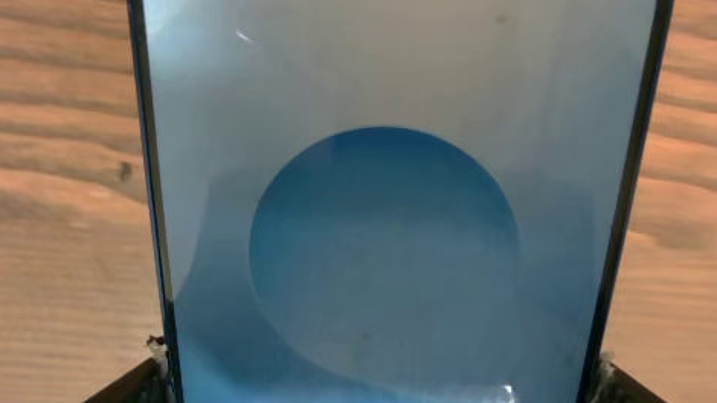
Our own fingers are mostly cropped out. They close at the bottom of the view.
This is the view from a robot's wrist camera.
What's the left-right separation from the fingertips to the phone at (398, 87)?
Right: 0.3 cm.
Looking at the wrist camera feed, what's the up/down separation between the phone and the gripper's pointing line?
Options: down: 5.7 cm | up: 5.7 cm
up: 5.7 cm
